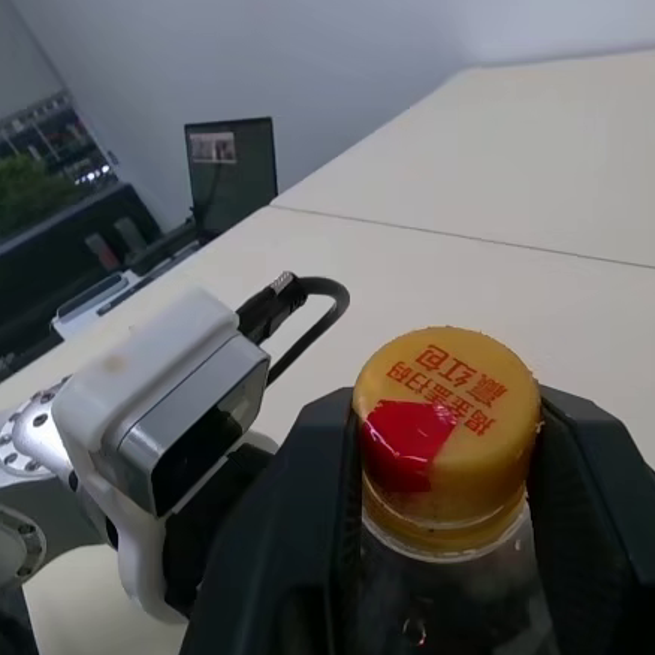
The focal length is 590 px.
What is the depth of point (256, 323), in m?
0.16
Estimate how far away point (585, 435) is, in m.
0.08
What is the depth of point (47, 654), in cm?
29.3
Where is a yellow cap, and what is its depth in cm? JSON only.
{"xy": [446, 416], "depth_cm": 8.3}
